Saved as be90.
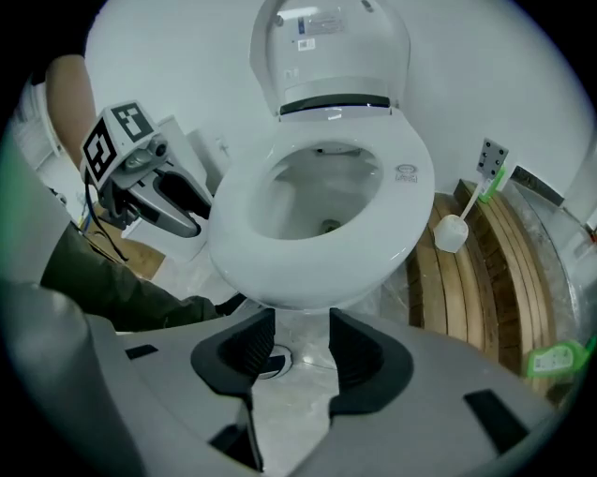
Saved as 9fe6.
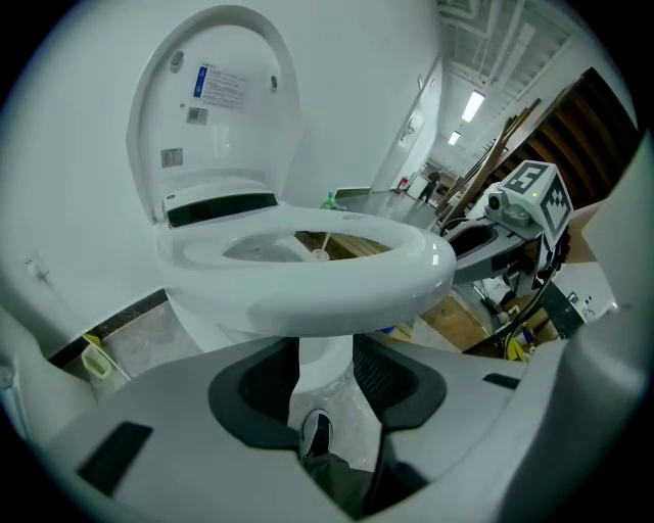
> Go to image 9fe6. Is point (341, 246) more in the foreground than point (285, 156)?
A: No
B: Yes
A
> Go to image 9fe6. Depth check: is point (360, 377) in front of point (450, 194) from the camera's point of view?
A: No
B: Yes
B
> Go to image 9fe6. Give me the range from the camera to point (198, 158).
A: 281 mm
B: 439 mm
A
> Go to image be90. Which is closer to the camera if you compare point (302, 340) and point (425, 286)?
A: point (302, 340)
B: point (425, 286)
B
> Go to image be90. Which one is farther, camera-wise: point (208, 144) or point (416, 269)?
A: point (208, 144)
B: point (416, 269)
A
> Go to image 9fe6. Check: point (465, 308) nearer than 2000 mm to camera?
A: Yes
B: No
A
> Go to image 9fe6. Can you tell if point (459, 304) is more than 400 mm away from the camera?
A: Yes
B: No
A
